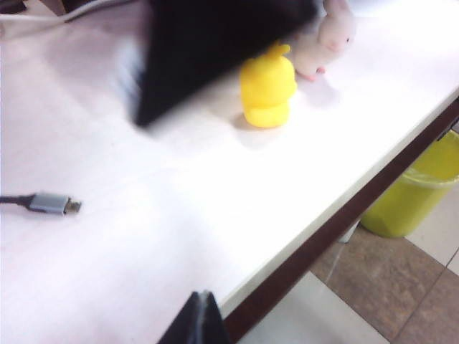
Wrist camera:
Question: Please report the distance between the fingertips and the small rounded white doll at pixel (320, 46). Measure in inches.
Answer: Approx. 9.2 in

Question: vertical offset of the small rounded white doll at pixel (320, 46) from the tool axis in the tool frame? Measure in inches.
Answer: Up 1.6 in

